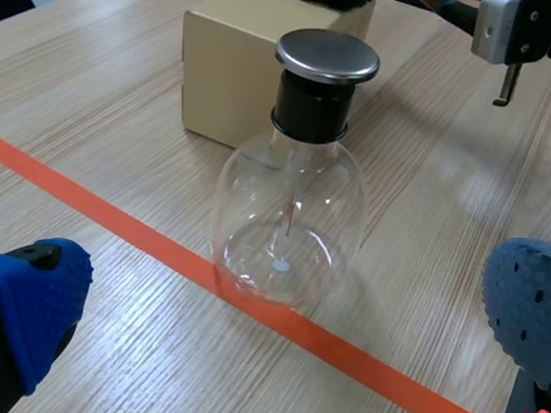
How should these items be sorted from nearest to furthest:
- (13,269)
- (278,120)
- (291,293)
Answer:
1. (13,269)
2. (278,120)
3. (291,293)

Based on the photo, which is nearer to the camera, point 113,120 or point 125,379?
point 125,379

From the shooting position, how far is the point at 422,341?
30.8cm

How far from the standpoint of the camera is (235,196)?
286mm

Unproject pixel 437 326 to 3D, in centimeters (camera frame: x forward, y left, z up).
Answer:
(31.8, -10.4, -7.7)

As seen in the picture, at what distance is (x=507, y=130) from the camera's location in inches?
19.41

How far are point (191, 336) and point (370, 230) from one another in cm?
15.8

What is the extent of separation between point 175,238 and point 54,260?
254 millimetres

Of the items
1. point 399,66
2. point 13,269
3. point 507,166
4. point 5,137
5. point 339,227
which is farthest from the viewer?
point 399,66

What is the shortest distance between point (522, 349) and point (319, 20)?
328 millimetres

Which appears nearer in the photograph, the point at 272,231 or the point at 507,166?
the point at 272,231

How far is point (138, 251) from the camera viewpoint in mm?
332

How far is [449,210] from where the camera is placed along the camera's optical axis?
0.400 meters

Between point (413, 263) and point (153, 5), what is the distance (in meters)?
0.451

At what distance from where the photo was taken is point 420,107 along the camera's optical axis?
50.6 centimetres

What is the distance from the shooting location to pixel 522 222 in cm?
39.9

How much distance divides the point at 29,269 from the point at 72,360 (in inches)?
8.32

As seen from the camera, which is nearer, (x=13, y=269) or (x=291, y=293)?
(x=13, y=269)

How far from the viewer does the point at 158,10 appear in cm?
59.8

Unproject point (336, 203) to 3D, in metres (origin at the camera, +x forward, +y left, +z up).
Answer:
(0.277, -0.033, 0.001)

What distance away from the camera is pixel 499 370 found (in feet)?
0.984

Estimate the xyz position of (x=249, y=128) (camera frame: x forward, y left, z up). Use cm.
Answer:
(40.8, 2.1, 6.3)

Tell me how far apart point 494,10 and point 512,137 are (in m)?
0.197
